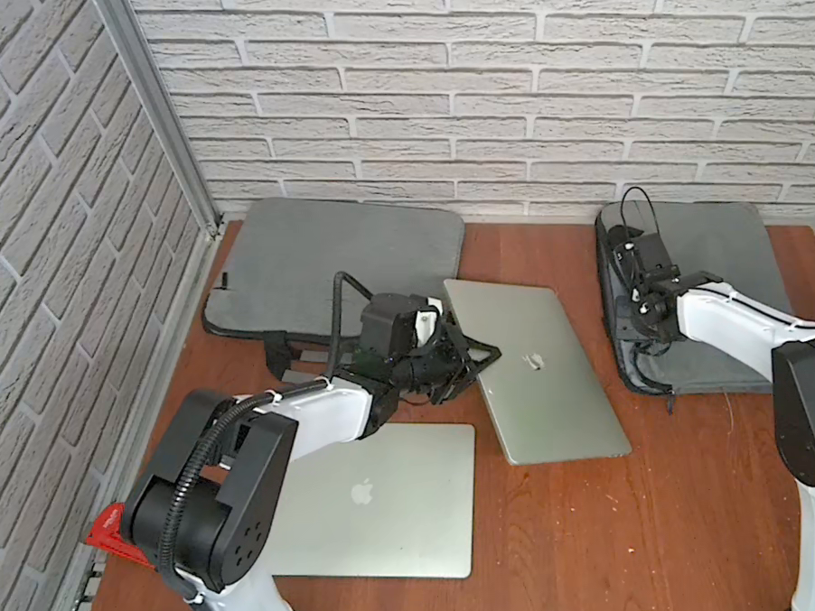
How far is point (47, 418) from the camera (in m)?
0.814
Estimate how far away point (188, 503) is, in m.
0.449
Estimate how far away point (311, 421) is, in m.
0.598
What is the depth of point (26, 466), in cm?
78.0
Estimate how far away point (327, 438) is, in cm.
62.3
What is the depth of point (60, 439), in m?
0.844
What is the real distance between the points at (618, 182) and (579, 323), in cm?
29.9
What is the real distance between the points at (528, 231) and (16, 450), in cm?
82.8
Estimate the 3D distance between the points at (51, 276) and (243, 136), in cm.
41.5
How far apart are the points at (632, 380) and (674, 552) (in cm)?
25.0
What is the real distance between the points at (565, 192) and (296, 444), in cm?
79.9
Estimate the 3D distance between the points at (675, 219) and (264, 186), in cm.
76.8
